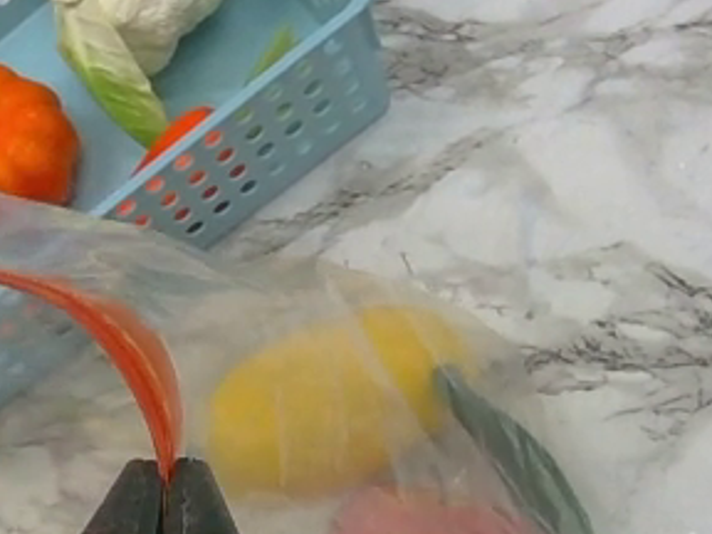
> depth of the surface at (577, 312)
40.1 cm
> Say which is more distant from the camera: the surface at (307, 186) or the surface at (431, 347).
the surface at (307, 186)
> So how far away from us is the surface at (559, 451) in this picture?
38.1 cm
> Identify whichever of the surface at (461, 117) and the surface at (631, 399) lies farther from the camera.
the surface at (461, 117)
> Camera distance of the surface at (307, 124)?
42.0 cm
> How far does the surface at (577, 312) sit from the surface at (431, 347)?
5.9 cm
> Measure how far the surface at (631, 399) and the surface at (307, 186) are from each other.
16.8 cm
